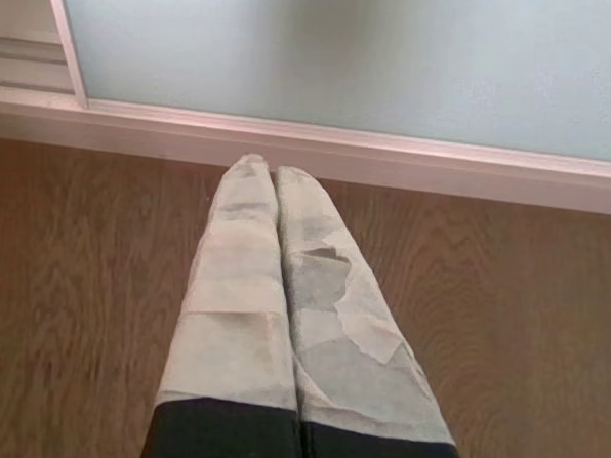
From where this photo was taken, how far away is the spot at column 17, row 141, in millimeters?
Approximately 766 mm.
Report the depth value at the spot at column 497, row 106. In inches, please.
Approximately 27.4 in.
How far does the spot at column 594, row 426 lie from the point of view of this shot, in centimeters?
Approximately 75.7 cm.
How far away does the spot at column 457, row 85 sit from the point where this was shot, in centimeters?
Approximately 66.9 cm.
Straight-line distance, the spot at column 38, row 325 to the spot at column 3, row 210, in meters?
Approximately 0.148 m.
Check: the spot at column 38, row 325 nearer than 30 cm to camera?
Nope.
